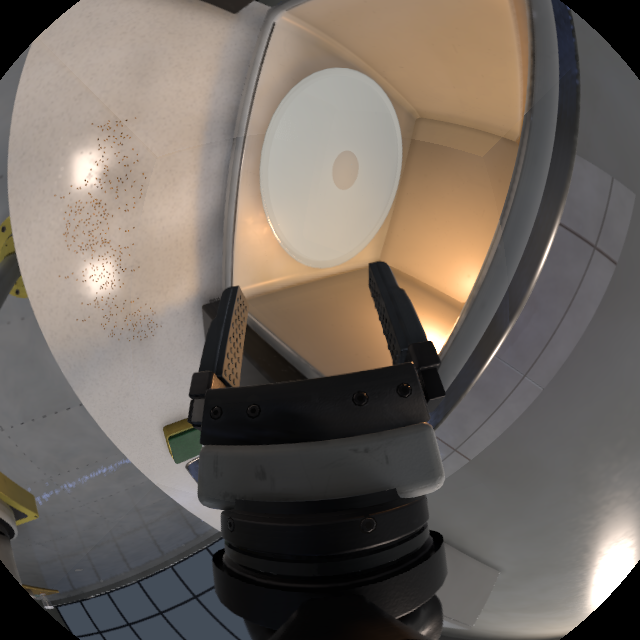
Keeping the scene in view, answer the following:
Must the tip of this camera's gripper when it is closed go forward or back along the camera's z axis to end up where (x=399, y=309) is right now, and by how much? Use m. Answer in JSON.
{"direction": "back", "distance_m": 0.032}

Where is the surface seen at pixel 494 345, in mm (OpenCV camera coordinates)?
(88, 13, 100)

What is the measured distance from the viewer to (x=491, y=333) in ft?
0.326

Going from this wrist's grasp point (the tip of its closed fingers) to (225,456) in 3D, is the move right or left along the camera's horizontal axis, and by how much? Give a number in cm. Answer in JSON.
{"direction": "left", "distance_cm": 1.9}

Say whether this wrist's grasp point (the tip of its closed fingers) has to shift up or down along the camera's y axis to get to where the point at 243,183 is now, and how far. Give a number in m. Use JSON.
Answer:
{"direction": "up", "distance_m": 0.118}

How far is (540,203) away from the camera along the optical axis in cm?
6.5

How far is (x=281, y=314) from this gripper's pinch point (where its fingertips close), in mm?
142

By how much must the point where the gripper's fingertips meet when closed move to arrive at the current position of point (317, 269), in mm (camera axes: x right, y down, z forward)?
(4, -59, 239)

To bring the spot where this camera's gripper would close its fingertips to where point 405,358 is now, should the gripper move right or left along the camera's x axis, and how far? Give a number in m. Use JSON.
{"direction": "right", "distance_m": 0.042}

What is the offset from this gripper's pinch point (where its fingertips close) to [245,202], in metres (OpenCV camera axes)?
(-0.069, -0.102, 0.092)

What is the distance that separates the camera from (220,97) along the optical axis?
6.24 inches

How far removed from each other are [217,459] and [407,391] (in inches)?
2.28

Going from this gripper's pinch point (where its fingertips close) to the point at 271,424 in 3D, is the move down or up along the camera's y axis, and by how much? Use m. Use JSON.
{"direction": "down", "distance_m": 0.049}

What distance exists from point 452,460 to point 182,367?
71.7 cm

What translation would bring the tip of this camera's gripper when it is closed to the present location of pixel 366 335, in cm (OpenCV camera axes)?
(6.0, 3.6, 13.4)

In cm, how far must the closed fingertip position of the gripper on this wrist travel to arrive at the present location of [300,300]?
17.2

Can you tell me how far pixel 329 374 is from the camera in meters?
0.203

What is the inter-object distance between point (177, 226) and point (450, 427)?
2.309ft

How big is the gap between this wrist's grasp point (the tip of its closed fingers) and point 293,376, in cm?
10.8

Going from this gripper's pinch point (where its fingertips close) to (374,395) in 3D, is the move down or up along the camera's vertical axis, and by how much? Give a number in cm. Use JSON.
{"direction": "down", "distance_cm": 4.1}
